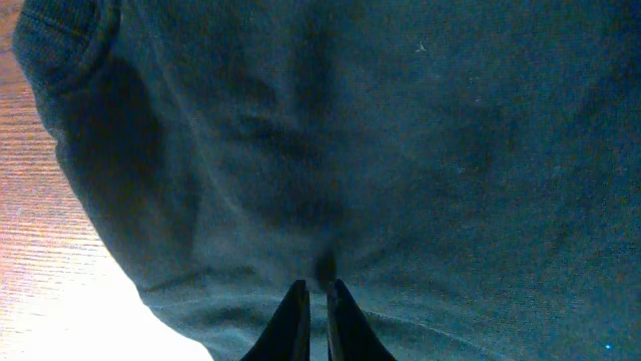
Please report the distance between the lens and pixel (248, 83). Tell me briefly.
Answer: 9.6 cm.
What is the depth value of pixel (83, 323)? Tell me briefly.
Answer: Close to 14.2 cm.
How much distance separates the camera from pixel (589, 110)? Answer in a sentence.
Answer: It's about 8.0 cm away.
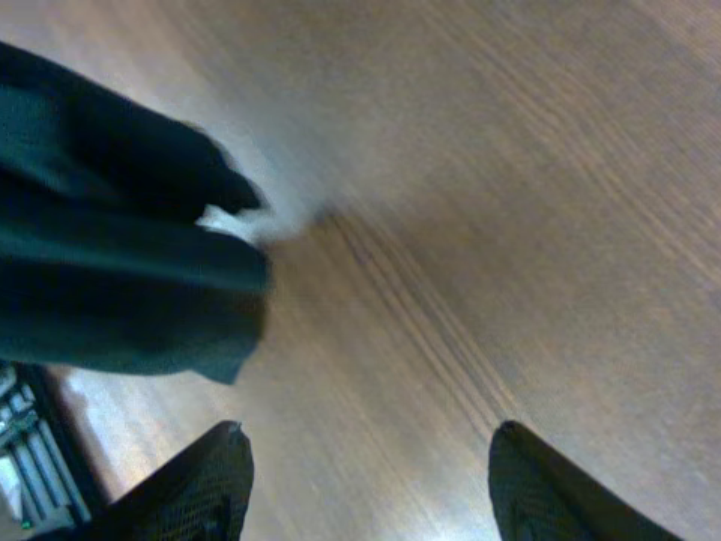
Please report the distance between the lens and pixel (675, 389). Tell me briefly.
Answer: 30.4 cm.
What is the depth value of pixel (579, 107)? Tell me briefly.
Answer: Close to 34.2 cm.
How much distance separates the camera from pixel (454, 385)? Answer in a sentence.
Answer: It's about 35.1 cm away.
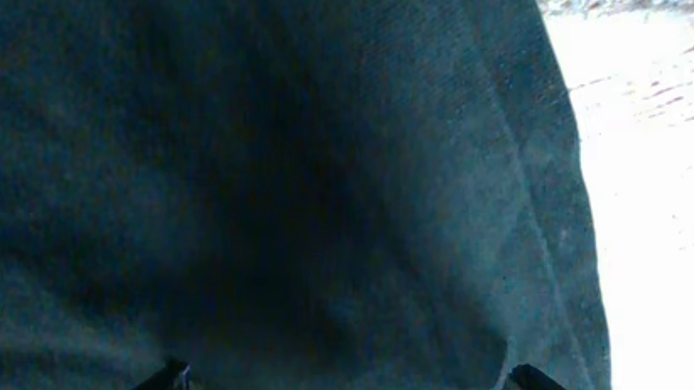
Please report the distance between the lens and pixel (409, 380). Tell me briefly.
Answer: 9.5 cm.
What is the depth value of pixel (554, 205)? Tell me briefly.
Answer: Close to 8.6 cm.
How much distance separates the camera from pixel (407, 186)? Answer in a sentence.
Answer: It's about 7.9 cm away.
